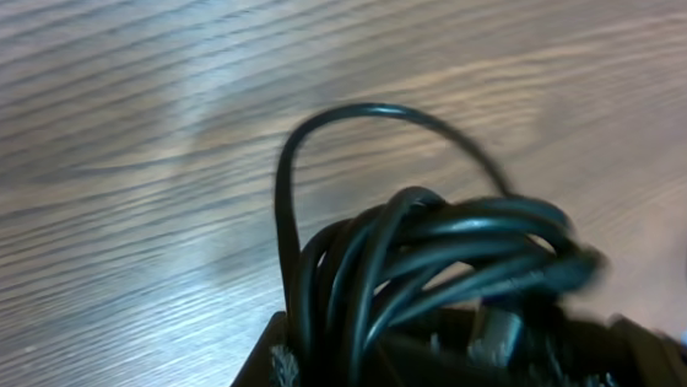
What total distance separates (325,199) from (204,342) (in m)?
0.116

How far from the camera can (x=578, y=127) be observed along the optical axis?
0.338 metres

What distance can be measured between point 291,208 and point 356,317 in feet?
0.527

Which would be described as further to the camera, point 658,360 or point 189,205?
point 189,205

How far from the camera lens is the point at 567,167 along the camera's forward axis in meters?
0.346

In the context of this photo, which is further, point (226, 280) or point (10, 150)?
point (226, 280)

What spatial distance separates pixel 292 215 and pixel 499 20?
0.191 meters

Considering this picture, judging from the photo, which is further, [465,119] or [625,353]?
[465,119]

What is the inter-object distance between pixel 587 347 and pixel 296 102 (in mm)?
177

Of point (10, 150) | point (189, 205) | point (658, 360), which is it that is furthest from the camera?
point (189, 205)

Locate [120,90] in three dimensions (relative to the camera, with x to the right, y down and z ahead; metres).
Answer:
(-0.107, -0.049, 0.186)

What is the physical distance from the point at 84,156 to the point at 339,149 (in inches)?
5.38

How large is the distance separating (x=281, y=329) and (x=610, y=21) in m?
0.364

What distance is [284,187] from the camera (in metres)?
0.237

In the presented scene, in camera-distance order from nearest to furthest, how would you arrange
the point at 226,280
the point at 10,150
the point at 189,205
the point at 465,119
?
1. the point at 10,150
2. the point at 189,205
3. the point at 226,280
4. the point at 465,119

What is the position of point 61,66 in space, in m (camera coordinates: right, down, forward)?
(-0.127, -0.057, 0.174)

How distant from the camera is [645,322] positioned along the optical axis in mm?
497

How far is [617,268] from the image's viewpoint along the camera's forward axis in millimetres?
432

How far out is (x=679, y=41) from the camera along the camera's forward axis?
36.4 cm

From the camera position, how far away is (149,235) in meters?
0.211

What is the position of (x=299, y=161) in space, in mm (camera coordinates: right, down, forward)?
(-26, -19, 237)

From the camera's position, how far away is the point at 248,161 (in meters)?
0.223

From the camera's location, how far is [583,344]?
0.106 metres
